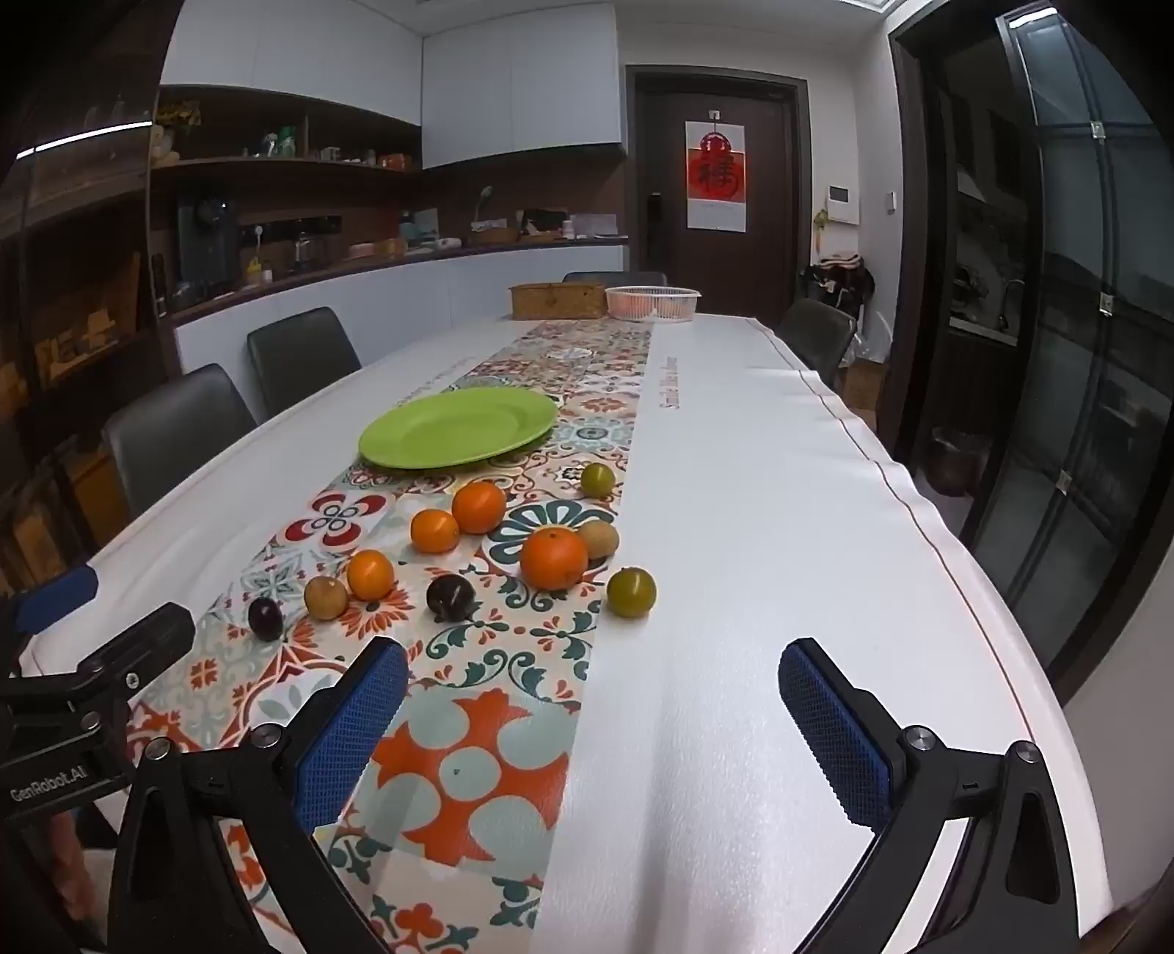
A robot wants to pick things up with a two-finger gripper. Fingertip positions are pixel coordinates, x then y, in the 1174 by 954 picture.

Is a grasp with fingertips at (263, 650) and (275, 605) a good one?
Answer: Yes

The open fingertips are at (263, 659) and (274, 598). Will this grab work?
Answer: Yes

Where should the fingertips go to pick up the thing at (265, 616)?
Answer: [[258, 660], [277, 597]]

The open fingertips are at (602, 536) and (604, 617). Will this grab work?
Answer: No

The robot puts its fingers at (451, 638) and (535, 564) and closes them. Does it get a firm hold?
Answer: No

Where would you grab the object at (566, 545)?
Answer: [[513, 608], [591, 542]]

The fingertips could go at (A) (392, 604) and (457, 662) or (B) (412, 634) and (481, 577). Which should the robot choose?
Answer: B

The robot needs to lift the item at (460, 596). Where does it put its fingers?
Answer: [[414, 619], [493, 596]]

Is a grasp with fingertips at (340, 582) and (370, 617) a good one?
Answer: Yes

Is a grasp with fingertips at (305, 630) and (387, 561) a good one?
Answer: Yes

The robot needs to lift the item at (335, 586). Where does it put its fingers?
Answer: [[342, 577], [366, 620]]

